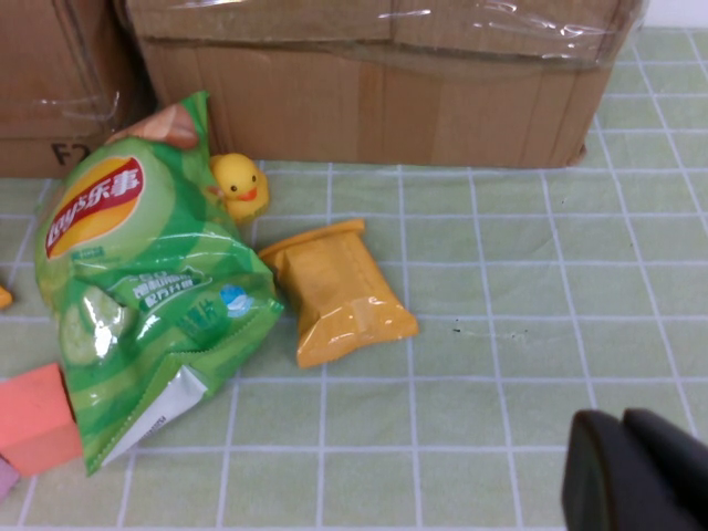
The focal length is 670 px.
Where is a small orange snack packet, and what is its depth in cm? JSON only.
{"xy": [345, 303], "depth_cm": 36.8}
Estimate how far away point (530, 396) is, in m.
0.363
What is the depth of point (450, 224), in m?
0.436
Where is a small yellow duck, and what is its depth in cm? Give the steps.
Position in the image: (245, 193)
Edges: (232, 154), (253, 218)
Size in pixels = sqrt((253 - 232)^2 + (218 - 154)^2) = 67 px
Real size: about 4.2 cm
Depth = focal length * real size / size in pixels = 670 * 4.2 / 67 = 42.0 cm
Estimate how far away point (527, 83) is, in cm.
40.0
